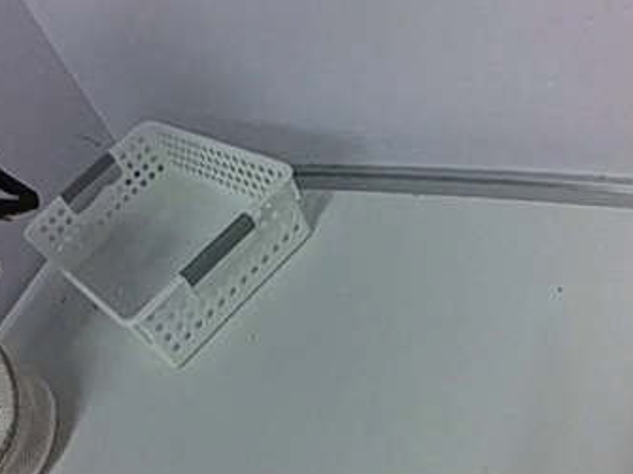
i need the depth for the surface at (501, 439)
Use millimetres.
420mm or so.

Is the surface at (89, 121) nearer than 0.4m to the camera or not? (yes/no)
No.

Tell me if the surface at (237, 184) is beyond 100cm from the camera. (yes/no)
No.

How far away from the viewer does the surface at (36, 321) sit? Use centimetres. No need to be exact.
About 73cm.

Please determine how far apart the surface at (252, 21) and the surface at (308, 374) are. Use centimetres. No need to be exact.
Close to 36cm.

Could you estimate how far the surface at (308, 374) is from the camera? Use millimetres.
That's 522mm.

